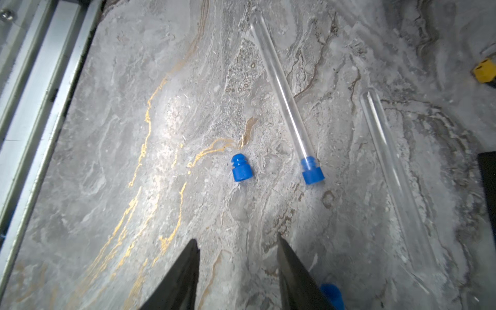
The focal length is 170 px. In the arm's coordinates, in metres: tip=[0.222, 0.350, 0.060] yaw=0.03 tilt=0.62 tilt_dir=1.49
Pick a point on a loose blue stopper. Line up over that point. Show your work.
Loose blue stopper: pixel (239, 168)
Going straight down, the gripper lands at: (236, 226)
Error right in the picture ≈ 0.001 m
Error up in the picture ≈ 0.045 m
Picture right, in the arm's axes = (cos(yaw), sin(yaw)) = (cos(0.03), sin(0.03)) = (1.000, 0.030)
Picture up, in the arm's axes = (-sin(yaw), cos(yaw)) = (-0.030, 1.000)
Move = error right × picture right + error up × picture up = 0.001 × (1.000, 0.030) + 0.045 × (-0.030, 1.000) = (0.000, 0.045) m
Goal = tip + move = (0.222, 0.350) + (0.000, 0.045) = (0.222, 0.395) m
Length of the move = √(0.000² + 0.045²) = 0.045 m
Lined up before moving (within 0.02 m)? 0.045 ≥ 0.02, so no
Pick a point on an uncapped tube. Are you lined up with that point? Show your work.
Uncapped tube: pixel (389, 150)
Going straight down, the gripper lands at: (236, 226)
Error right in the picture ≈ 0.141 m
Error up in the picture ≈ 0.063 m
Picture right, in the arm's axes = (cos(yaw), sin(yaw)) = (cos(0.03), sin(0.03)) = (1.000, 0.030)
Picture up, in the arm's axes = (-sin(yaw), cos(yaw)) = (-0.030, 1.000)
Move = error right × picture right + error up × picture up = 0.141 × (1.000, 0.030) + 0.063 × (-0.030, 1.000) = (0.139, 0.067) m
Goal = tip + move = (0.222, 0.350) + (0.139, 0.067) = (0.361, 0.417) m
Length of the move = √(0.139² + 0.067²) = 0.154 m
Lined up (within 0.02 m)? 0.154 ≥ 0.02, so no
